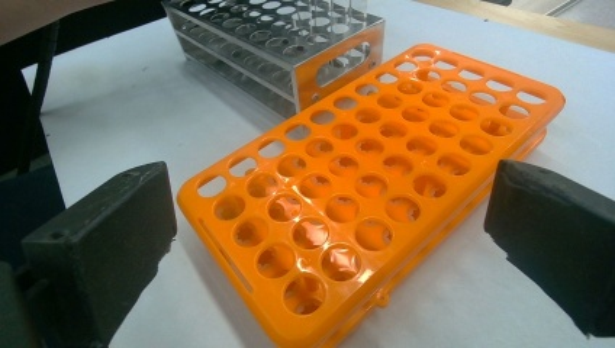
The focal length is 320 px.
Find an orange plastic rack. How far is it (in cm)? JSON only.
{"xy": [324, 209], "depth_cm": 17.1}
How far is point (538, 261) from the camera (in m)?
0.071
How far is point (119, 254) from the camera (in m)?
0.067
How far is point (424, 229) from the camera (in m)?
0.157
